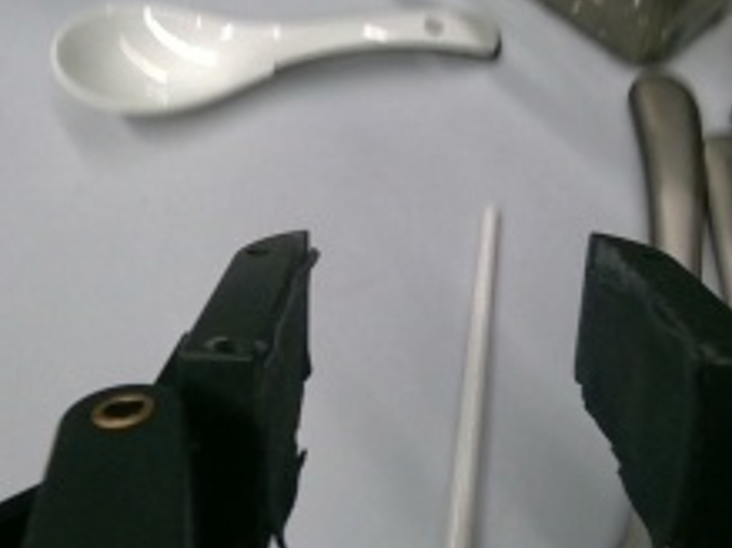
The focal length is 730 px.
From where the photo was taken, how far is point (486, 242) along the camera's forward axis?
0.193m

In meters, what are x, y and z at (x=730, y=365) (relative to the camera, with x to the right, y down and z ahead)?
(0.035, 0.009, 0.069)

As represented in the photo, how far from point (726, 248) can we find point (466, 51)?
3.73 inches

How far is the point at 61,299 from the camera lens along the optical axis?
206 millimetres

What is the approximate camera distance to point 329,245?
0.200 meters

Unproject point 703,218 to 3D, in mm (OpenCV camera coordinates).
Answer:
(87, -14, 184)

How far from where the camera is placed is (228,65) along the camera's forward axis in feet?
0.734

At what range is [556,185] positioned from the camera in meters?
0.198

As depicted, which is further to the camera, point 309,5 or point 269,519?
point 309,5

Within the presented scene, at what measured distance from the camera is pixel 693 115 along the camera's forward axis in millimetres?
196

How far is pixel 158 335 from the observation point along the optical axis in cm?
19.6

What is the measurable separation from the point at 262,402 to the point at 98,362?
13.7 cm

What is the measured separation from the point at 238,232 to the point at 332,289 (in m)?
0.034

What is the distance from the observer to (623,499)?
161 mm

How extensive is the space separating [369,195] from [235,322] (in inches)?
5.15

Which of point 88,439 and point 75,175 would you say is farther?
point 75,175

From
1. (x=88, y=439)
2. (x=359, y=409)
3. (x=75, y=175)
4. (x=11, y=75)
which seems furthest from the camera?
(x=11, y=75)
